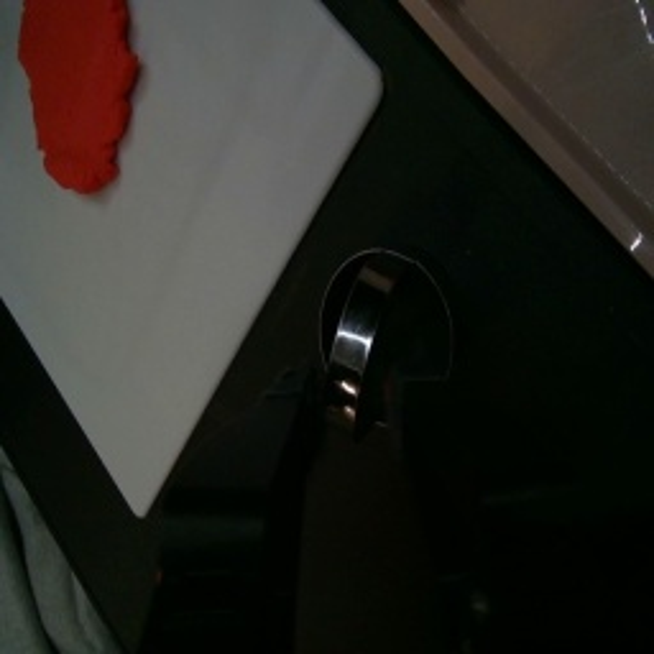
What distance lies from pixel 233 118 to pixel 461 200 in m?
0.113

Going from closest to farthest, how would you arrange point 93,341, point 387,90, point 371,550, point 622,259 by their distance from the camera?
point 622,259
point 387,90
point 371,550
point 93,341

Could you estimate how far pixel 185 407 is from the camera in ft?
0.783

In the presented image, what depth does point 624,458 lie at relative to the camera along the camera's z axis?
15.2cm

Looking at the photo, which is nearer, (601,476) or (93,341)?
(601,476)

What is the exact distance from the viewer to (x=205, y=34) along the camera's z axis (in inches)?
7.74

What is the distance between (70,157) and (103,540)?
0.199 m

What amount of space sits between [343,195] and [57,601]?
0.366 m

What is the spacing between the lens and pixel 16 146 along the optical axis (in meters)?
0.267

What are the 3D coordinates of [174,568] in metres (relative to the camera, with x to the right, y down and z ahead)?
(-0.027, 0.032, 0.070)

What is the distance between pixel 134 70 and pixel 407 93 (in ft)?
0.495

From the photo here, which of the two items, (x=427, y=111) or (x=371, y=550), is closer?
(x=427, y=111)

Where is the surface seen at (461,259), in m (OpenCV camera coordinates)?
(0.055, -0.020, 0.166)

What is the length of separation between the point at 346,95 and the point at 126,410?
0.658 feet

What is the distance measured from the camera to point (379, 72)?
17.0 cm

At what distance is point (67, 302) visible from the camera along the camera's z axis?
267mm

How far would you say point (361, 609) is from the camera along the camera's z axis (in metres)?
0.207

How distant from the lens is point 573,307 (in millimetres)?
152

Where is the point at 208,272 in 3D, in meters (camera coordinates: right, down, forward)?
(-0.066, -0.022, 0.218)

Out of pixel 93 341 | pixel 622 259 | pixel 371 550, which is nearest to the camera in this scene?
pixel 622 259

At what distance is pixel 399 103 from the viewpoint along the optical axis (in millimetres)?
169

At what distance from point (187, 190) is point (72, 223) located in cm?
9.6

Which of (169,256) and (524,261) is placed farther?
(169,256)
